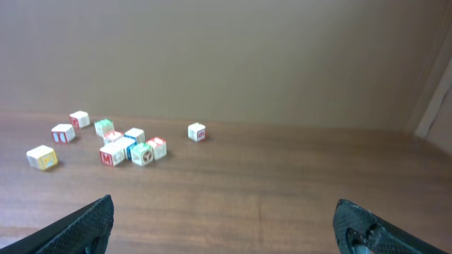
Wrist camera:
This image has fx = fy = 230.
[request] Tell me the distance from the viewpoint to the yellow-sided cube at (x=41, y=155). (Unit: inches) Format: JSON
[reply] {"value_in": 16}
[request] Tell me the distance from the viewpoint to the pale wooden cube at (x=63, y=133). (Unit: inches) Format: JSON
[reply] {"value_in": 19}
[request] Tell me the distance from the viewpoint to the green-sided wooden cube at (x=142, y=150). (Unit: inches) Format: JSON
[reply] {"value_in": 17}
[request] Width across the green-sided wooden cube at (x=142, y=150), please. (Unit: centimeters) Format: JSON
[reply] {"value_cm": 4}
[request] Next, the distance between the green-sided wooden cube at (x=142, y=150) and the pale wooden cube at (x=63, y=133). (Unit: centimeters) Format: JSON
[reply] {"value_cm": 20}
